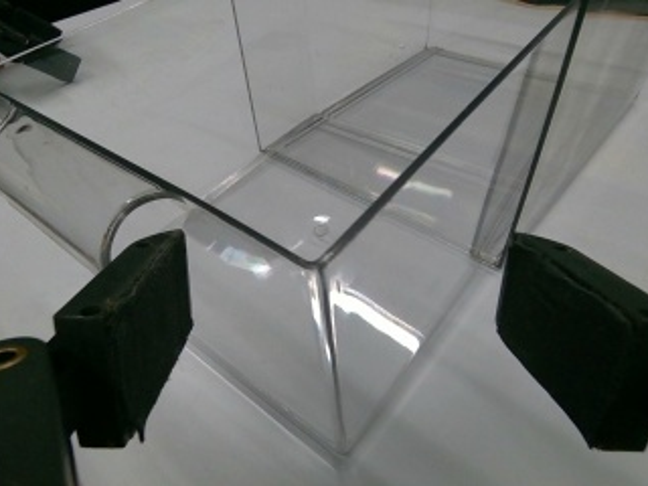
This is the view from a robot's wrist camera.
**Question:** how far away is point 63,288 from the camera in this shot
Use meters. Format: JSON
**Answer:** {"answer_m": 0.202}

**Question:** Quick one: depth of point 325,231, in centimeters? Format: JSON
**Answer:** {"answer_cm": 21.8}

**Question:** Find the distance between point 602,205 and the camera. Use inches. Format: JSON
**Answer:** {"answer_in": 8.7}

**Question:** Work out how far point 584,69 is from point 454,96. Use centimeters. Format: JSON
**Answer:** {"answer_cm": 16.1}

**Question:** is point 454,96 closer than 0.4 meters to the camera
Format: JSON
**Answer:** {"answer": true}

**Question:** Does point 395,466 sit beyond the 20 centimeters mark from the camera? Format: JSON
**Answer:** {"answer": false}

